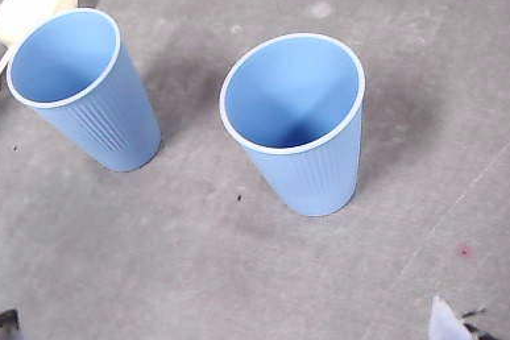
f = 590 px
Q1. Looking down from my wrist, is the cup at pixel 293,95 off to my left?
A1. no

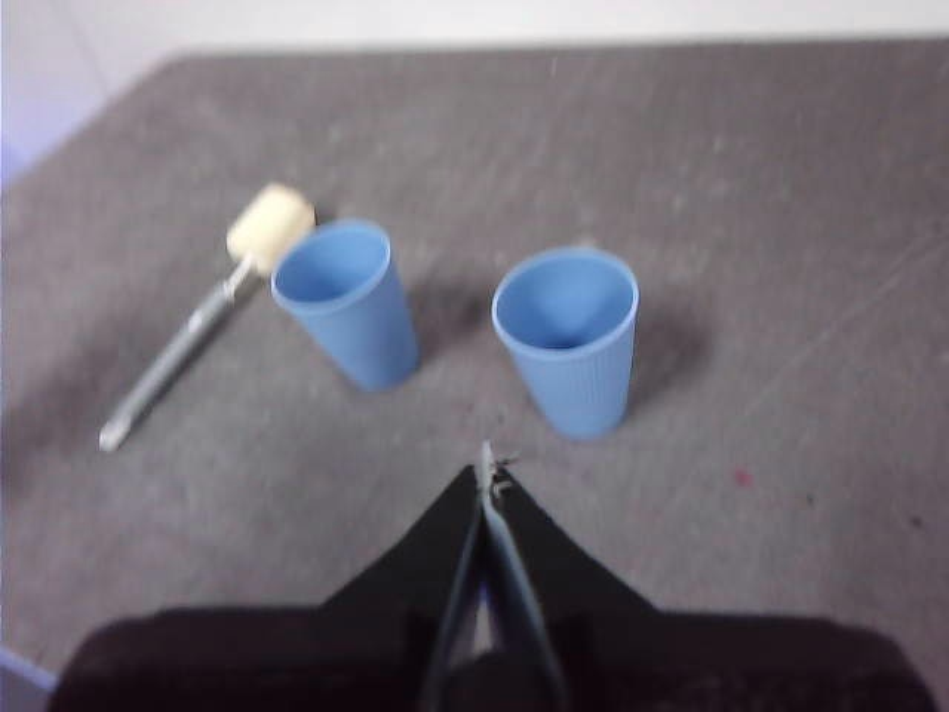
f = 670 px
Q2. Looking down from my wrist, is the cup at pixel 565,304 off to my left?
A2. no

